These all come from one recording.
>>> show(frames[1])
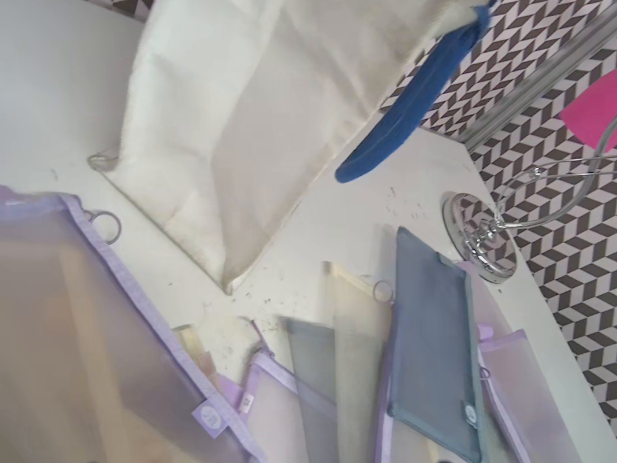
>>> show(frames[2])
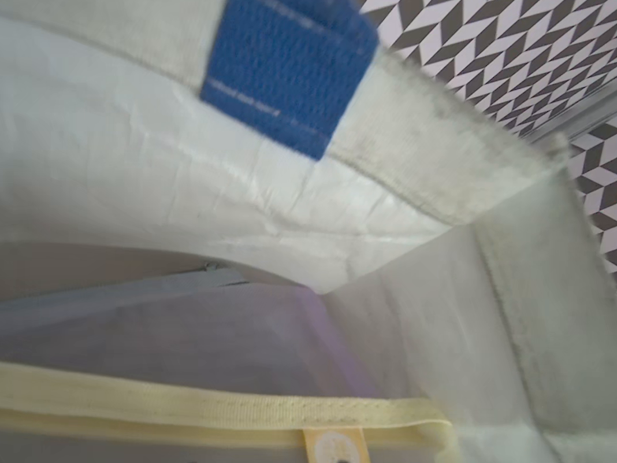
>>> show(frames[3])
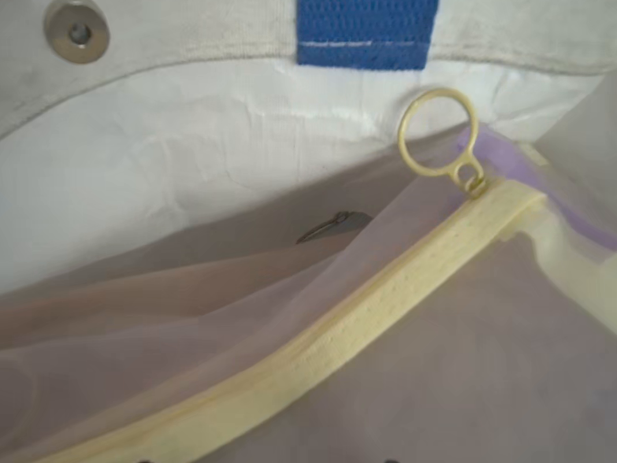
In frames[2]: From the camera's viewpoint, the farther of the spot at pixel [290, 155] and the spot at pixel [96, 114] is the spot at pixel [290, 155].
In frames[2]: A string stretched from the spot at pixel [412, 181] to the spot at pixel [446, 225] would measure 2.5 centimeters.
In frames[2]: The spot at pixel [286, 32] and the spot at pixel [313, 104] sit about 1.9 centimeters from each other.
